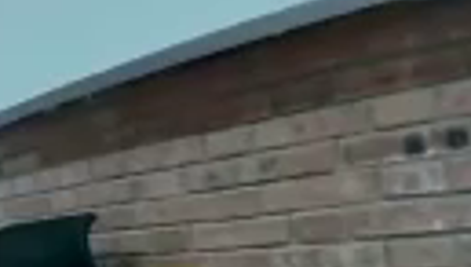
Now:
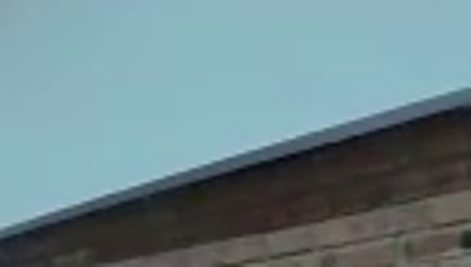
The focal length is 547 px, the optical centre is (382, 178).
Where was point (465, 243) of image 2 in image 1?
[408, 148]
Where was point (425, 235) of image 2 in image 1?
[367, 139]
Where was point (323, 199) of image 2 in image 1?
[263, 97]
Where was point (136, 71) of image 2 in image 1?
out of view
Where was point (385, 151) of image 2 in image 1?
[328, 47]
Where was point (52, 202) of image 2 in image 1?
out of view
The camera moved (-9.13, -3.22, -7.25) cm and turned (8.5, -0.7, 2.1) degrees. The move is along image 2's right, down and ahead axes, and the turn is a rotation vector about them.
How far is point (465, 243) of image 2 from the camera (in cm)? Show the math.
In image 1: (408, 148)
Lens distortion: small
Corrected for the turn = (408, 148) rotated by (-8.5, 0.7, -2.1) degrees = (415, 228)
Shift in x = 415 − 465 = -50 px
Pixels from centre = 415 − 382 = 33 px
Depth = (focal length × move right − pixels from centre × move ahead) / shift = (547 × (-9.13) − 33 × (-7.25)) / (-50) = (-4994.11 − (-239.25)) / (-50) = -4754.86 / (-50) = 95.1 cm
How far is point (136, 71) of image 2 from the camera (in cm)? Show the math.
In image 1: out of view, so can't triangulate
Depth by eye ≈ 113.2 cm
